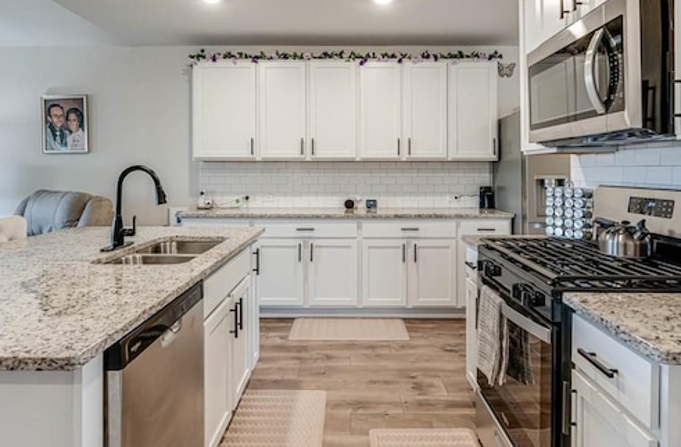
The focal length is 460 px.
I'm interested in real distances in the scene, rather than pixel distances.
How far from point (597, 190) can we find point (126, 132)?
4293mm

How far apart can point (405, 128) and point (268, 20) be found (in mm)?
1518

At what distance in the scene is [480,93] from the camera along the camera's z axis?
4.16 m

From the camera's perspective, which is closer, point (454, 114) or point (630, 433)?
point (630, 433)

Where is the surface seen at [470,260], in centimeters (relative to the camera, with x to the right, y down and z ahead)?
(69, 19, 244)

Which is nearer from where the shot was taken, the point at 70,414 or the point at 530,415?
the point at 70,414

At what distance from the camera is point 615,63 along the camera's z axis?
4.81ft

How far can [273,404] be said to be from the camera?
100 inches

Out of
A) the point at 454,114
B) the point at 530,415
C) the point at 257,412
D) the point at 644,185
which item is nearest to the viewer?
the point at 530,415

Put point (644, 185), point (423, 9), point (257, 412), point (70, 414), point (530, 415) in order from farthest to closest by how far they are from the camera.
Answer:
point (423, 9) → point (257, 412) → point (644, 185) → point (530, 415) → point (70, 414)

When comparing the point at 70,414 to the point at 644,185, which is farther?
the point at 644,185

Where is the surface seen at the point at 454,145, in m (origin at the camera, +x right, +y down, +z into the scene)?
(1.05, -0.73, 4.22)

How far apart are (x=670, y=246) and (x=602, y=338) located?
767 millimetres

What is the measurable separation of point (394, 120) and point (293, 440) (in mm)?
2885

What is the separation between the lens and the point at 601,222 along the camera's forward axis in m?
2.03

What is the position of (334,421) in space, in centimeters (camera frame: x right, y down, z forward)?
(-3, 100, 238)

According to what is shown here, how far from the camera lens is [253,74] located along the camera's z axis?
418 centimetres

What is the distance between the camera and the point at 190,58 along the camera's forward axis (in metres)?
4.47

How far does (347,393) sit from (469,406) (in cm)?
67

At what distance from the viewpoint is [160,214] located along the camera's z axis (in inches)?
184

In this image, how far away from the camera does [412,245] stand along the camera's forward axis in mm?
3974

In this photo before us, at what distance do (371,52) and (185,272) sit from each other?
3474 millimetres

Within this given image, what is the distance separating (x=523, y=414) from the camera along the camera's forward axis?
158 cm
